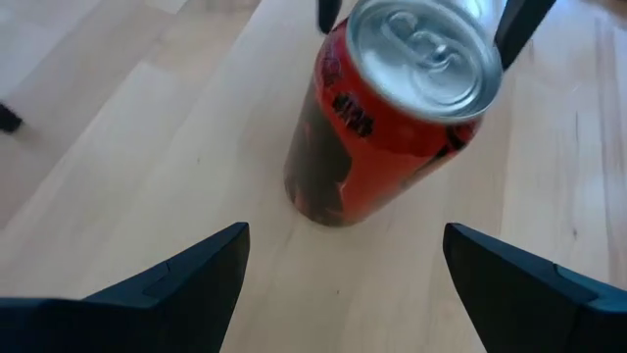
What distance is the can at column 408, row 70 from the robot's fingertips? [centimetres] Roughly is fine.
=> around 6 cm
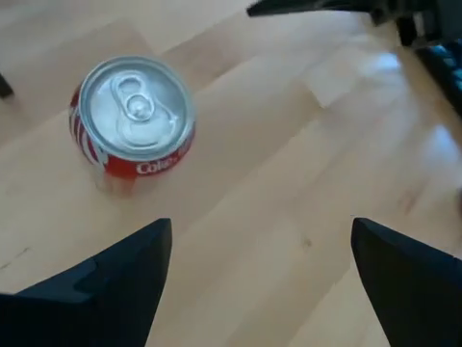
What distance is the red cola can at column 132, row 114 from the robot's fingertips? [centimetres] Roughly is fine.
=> around 9 cm
